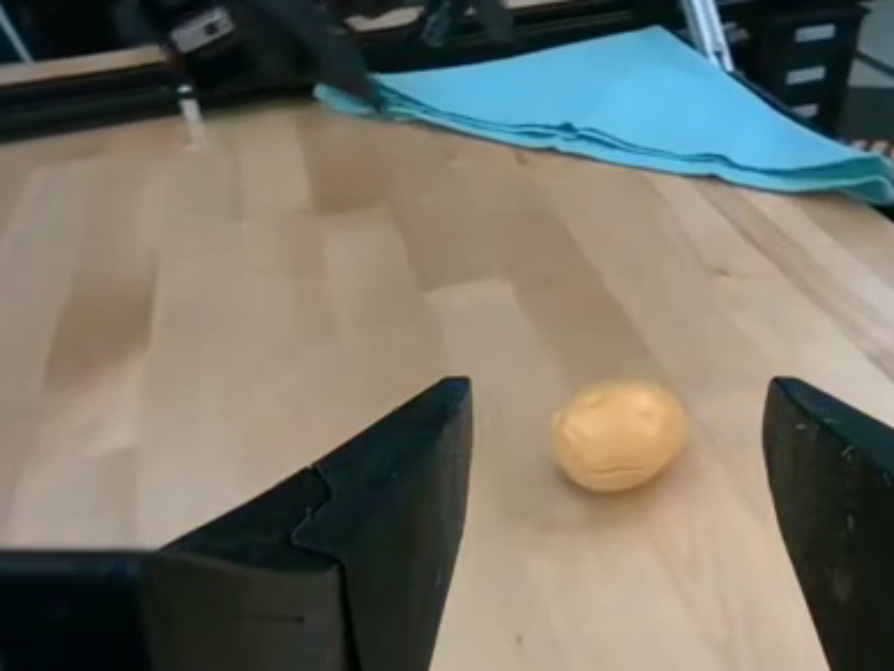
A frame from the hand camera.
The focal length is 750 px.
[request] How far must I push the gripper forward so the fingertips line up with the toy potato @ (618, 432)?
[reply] 15.5 centimetres
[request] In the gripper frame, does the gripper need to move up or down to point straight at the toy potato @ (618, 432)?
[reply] down
